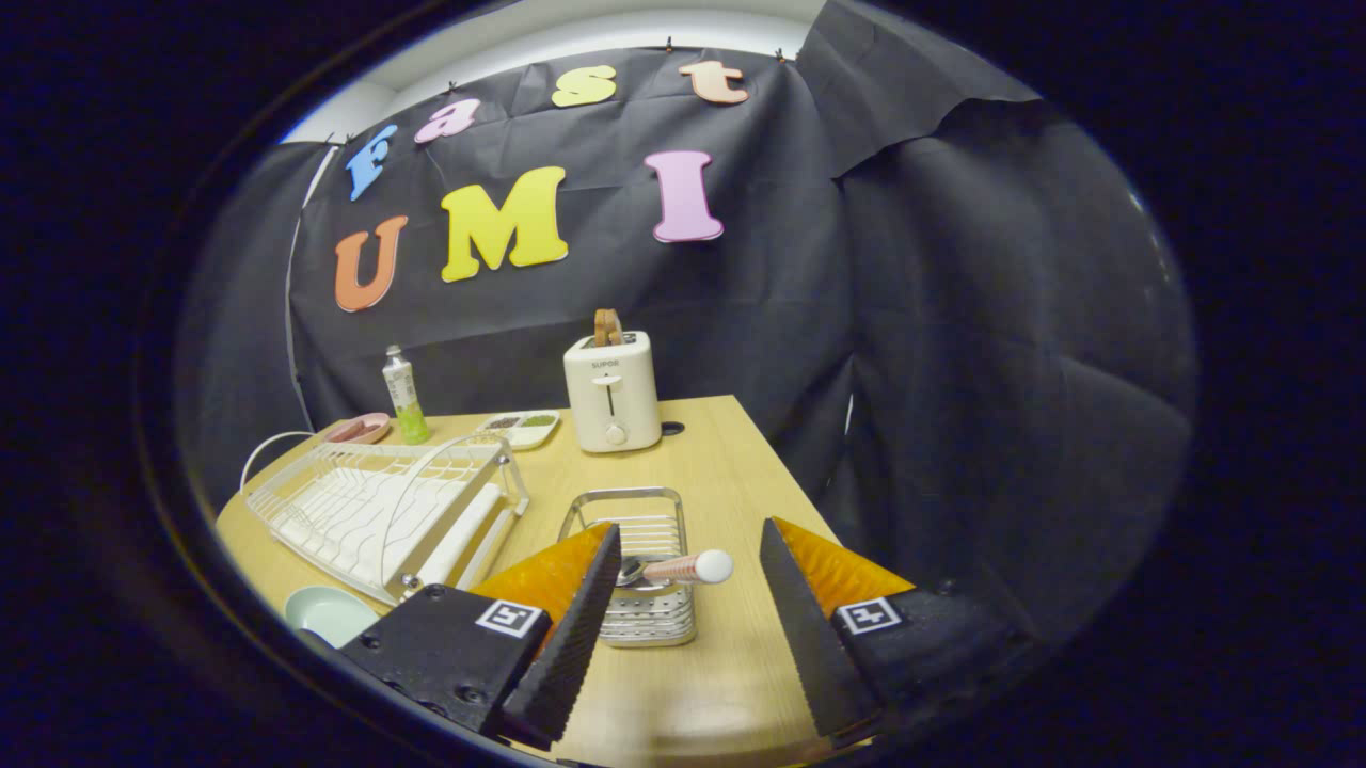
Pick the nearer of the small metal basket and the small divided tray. The small metal basket.
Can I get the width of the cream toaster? Roughly 12cm.
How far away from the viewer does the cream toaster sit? Roughly 45cm.
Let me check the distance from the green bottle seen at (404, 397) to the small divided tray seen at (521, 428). Roughly 26cm.
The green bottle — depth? Roughly 48cm.
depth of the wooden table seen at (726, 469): Roughly 42cm.
